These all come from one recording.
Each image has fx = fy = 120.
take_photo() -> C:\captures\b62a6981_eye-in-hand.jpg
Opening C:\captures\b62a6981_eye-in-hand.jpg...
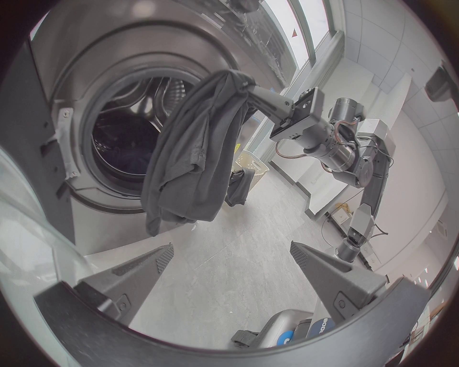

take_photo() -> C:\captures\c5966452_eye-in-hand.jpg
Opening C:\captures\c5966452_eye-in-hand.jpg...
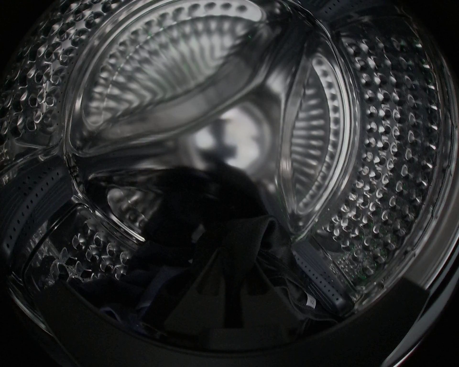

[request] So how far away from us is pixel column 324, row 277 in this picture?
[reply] About 14.2 cm.
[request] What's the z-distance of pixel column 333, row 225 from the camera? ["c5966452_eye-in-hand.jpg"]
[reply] About 19.9 cm.
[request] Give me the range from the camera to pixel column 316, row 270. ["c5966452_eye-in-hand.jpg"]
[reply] About 16.0 cm.
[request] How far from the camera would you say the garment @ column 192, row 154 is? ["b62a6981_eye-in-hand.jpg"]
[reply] About 13.4 cm.
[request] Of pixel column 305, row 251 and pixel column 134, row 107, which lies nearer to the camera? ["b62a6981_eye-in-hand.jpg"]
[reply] Pixel column 305, row 251.
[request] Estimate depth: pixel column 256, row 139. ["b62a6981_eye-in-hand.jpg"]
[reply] About 203.2 cm.
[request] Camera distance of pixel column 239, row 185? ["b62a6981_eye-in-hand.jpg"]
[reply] About 69.5 cm.
